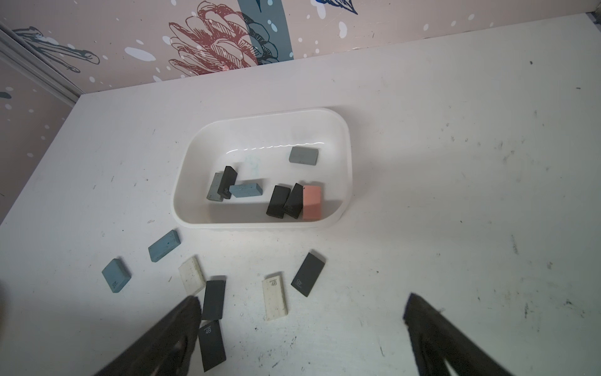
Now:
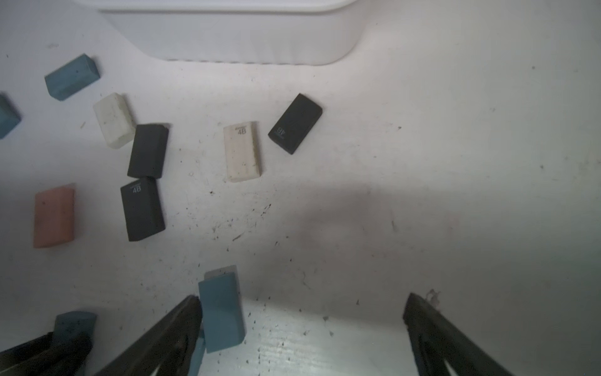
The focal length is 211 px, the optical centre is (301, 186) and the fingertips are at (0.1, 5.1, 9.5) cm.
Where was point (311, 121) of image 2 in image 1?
[318, 271]
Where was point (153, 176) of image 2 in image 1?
[217, 319]
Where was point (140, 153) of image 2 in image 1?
[209, 302]
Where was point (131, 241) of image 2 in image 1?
[205, 371]
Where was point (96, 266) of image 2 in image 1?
out of view
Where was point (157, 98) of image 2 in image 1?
[217, 257]
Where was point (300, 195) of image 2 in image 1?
[316, 329]
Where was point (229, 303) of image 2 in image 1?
out of view
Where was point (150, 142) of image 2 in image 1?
[216, 294]
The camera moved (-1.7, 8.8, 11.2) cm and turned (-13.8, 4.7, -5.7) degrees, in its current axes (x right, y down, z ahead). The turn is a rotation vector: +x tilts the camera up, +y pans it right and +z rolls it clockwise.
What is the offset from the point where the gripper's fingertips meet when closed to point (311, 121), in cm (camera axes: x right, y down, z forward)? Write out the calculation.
In image 1: (318, 271)
Lens distortion: small, but non-square pixels can throw off triangulation
Depth by eye ~ 17.7 cm
Right of the camera ~ 0.9 cm
Down from the camera ~ -5.1 cm
Offset = (right, down, depth) - fingertips = (0.9, -5.1, 17.7) - (0.1, 5.1, 9.5) = (0.8, -10.2, 8.2) cm
If I closed now, would that point be between the fingertips? no
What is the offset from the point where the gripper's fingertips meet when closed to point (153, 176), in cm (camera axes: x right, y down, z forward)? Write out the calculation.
In image 1: (217, 319)
Lens distortion: small, but non-square pixels can throw off triangulation
Depth by eye ~ 17.9 cm
Right of the camera = (x - centre x) * depth / focal length = (153 - 301) * 17.9 / 211 = -12.6 cm
Down from the camera = (y - centre y) * depth / focal length = (176 - 186) * 17.9 / 211 = -0.8 cm
Offset = (right, down, depth) - fingertips = (-12.6, -0.8, 17.9) - (0.1, 5.1, 9.5) = (-12.7, -5.9, 8.4) cm
If I closed now, would that point be between the fingertips? no
